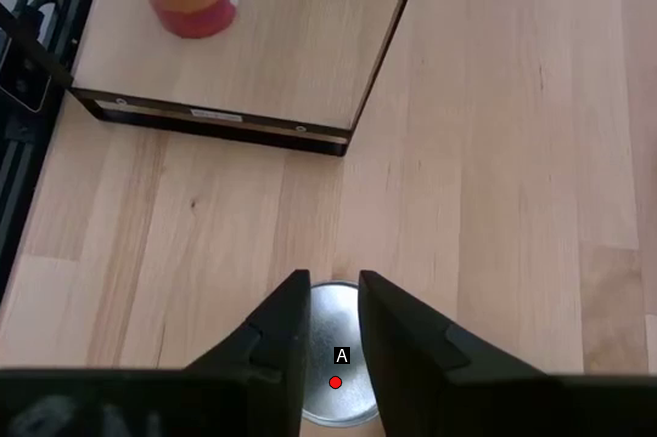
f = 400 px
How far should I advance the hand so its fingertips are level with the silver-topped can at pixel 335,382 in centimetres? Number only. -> 5.5
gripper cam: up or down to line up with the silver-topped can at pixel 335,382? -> down
